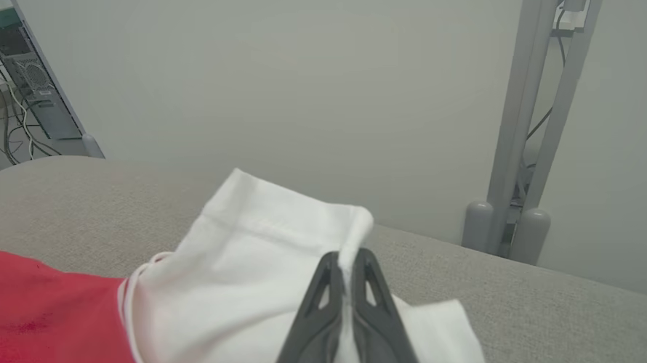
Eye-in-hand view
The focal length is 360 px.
<question>How far is the wall near x=315, y=49 located from pixel x=197, y=104 in cm?</question>
<answer>31.0 cm.</answer>
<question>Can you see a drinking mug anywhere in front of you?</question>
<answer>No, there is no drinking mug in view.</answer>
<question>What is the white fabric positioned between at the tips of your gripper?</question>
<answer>The white fabric is between the two dark fingers of my gripper.</answer>
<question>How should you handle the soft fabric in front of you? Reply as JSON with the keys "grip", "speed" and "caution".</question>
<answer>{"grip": "pinch a fold firmly", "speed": "slow", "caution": "avoid snagging or pulling the thin cord"}</answer>
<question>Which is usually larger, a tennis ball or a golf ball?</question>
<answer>A tennis ball is usually larger than a golf ball.</answer>
